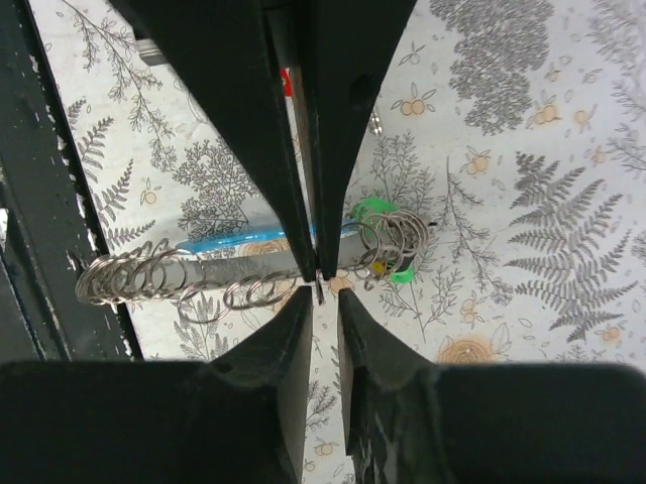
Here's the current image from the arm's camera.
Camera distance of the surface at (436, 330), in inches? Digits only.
11.8
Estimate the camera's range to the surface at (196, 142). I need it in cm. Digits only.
26.3
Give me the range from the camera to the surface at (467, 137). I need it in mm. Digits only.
276
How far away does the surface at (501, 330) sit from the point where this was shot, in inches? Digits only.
12.0
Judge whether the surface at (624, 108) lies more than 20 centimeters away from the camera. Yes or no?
Yes.
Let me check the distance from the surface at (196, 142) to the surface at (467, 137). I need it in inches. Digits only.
7.4
